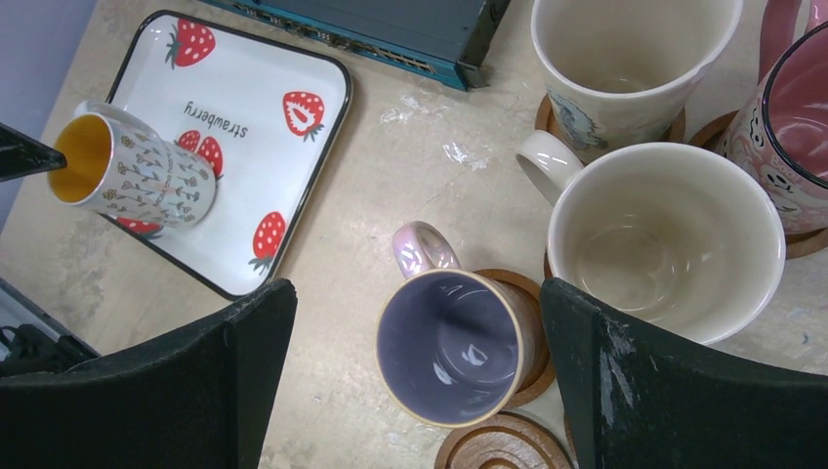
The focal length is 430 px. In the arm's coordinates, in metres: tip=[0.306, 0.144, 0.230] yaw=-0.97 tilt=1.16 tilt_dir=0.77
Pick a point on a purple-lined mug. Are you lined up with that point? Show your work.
Purple-lined mug: at (458, 334)
Where the gripper would land, going straight down: (510, 315)
Error right in the image ≈ -0.044 m
Error up in the image ≈ -0.013 m
Image right, in the arm's axes = (cos(yaw), sin(yaw)) = (cos(-0.97), sin(-0.97)) = (0.565, -0.825)
Image up, in the arm's axes = (-sin(yaw), cos(yaw)) = (0.825, 0.565)
Move = error right × image right + error up × image up = -0.044 × (0.565, -0.825) + (-0.013) × (0.825, 0.565) = (-0.036, 0.029) m
Target = tip + move = (0.306, 0.144) + (-0.036, 0.029) = (0.270, 0.173) m
Distance to move = √((-0.036)² + 0.029²) = 0.046 m
Lined up (within 0.02 m)? 0.046 ≥ 0.02, so no
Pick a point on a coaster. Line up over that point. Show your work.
Coaster: at (507, 442)
Where the gripper would land, going straight down: (510, 315)
Error right in the image ≈ -0.010 m
Error up in the image ≈ -0.095 m
Image right, in the arm's axes = (cos(yaw), sin(yaw)) = (cos(-0.97), sin(-0.97)) = (0.565, -0.825)
Image up, in the arm's axes = (-sin(yaw), cos(yaw)) = (0.825, 0.565)
Move = error right × image right + error up × image up = -0.010 × (0.565, -0.825) + (-0.095) × (0.825, 0.565) = (-0.084, -0.045) m
Target = tip + move = (0.306, 0.144) + (-0.084, -0.045) = (0.222, 0.099) m
Distance to move = √((-0.084)² + (-0.045)²) = 0.095 m
Already lined up (within 0.02 m)? 0.095 ≥ 0.02, so no
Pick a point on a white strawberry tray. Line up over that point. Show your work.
White strawberry tray: at (242, 97)
Where the gripper would land, going straight down: (510, 315)
Error right in the image ≈ -0.288 m
Error up in the image ≈ 0.250 m
Image right, in the arm's axes = (cos(yaw), sin(yaw)) = (cos(-0.97), sin(-0.97)) = (0.565, -0.825)
Image up, in the arm's axes = (-sin(yaw), cos(yaw)) = (0.825, 0.565)
Move = error right × image right + error up × image up = -0.288 × (0.565, -0.825) + 0.250 × (0.825, 0.565) = (0.044, 0.379) m
Target = tip + move = (0.306, 0.144) + (0.044, 0.379) = (0.350, 0.523) m
Distance to move = √(0.044² + 0.379²) = 0.382 m
Already lined up (within 0.02 m)? 0.382 ≥ 0.02, so no
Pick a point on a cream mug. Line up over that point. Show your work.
Cream mug: at (665, 238)
Where the gripper would land, going straight down: (510, 315)
Error right in the image ≈ 0.111 m
Error up in the image ≈ 0.050 m
Image right, in the arm's axes = (cos(yaw), sin(yaw)) = (cos(-0.97), sin(-0.97)) = (0.565, -0.825)
Image up, in the arm's axes = (-sin(yaw), cos(yaw)) = (0.825, 0.565)
Move = error right × image right + error up × image up = 0.111 × (0.565, -0.825) + 0.050 × (0.825, 0.565) = (0.104, -0.063) m
Target = tip + move = (0.306, 0.144) + (0.104, -0.063) = (0.410, 0.081) m
Distance to move = √(0.104² + (-0.063)²) = 0.122 m
Already lined up (within 0.02 m)? 0.122 ≥ 0.02, so no
